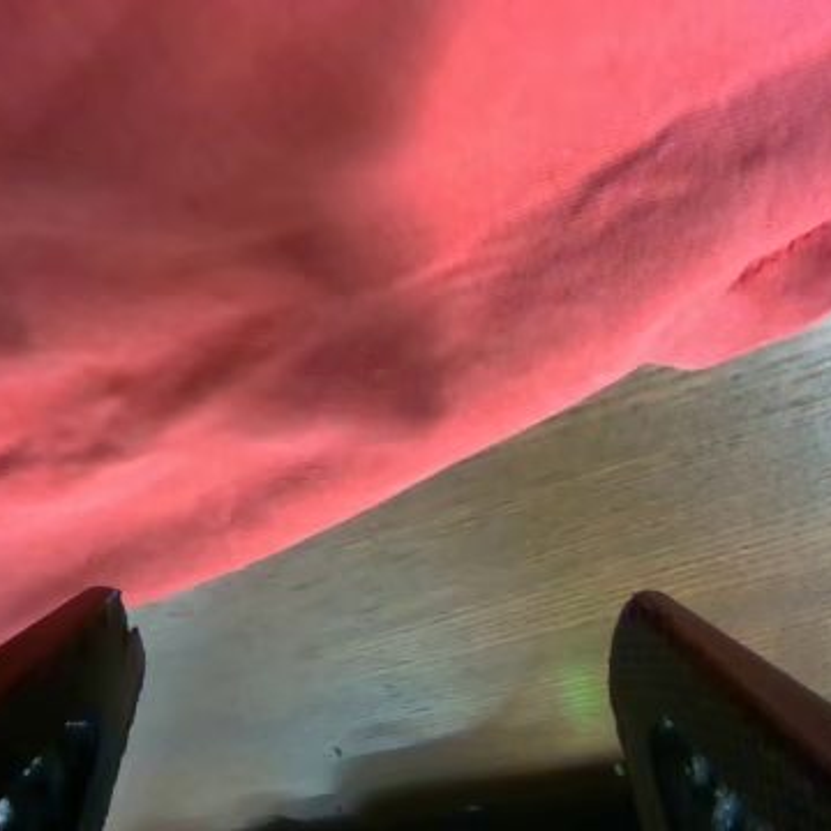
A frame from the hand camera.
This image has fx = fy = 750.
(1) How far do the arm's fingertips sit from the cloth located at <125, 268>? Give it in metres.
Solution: Approx. 0.091 m
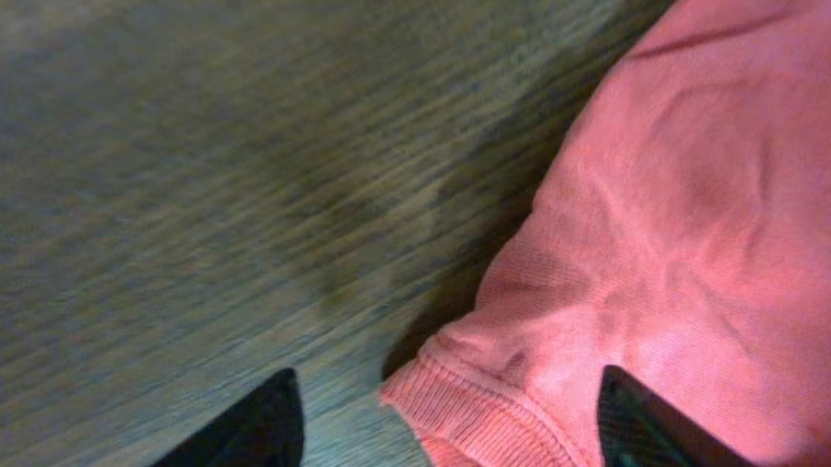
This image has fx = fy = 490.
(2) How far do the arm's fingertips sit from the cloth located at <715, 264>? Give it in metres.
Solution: Approx. 0.074 m
